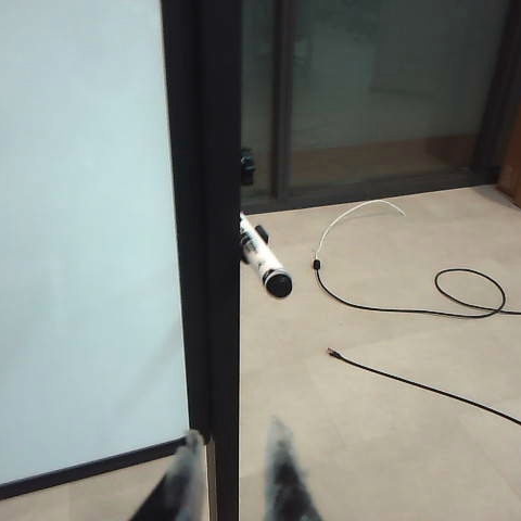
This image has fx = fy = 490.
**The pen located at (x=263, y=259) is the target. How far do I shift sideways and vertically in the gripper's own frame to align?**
Left by 0.6 cm; down by 6.7 cm.

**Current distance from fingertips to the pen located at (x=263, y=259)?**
Around 19.1 cm.

